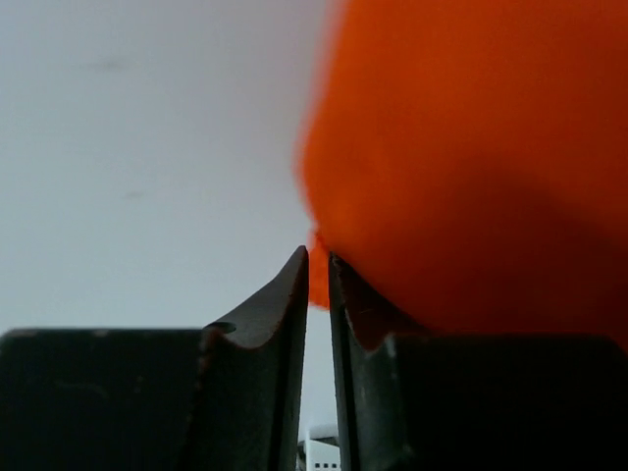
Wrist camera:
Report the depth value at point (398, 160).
6.1 inches.

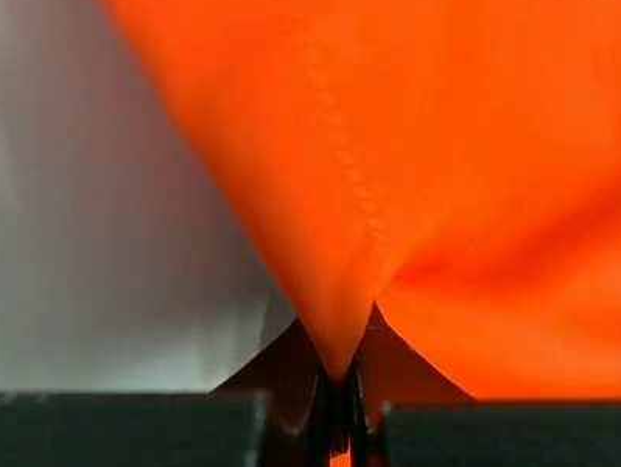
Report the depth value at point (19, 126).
3.9 inches.

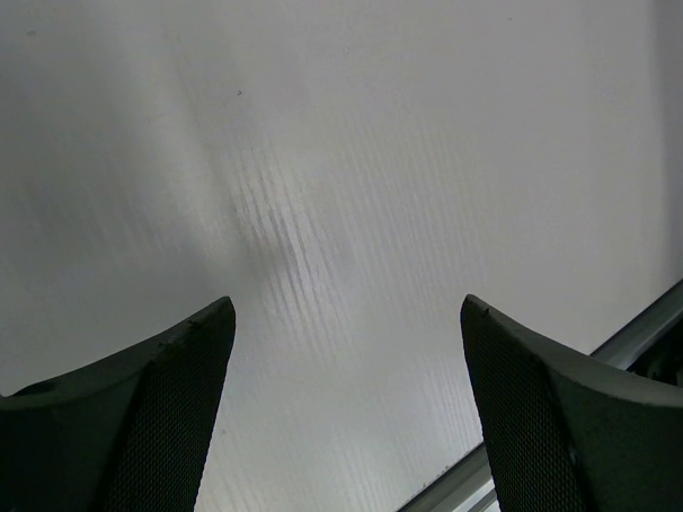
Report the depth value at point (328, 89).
7.7 inches.

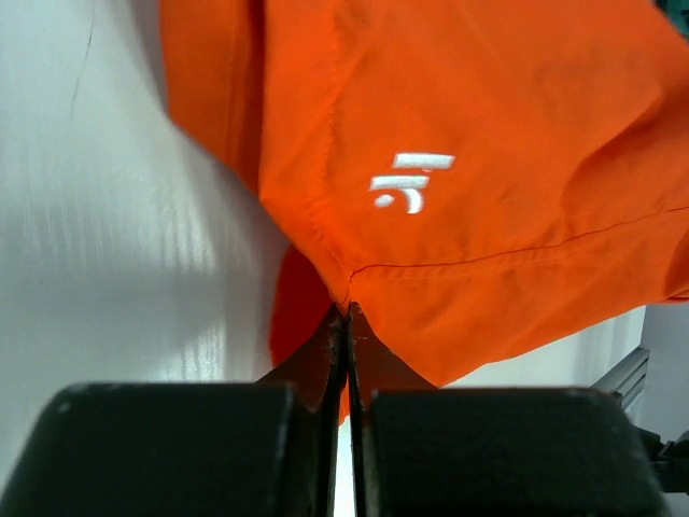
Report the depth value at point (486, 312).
9.2 inches.

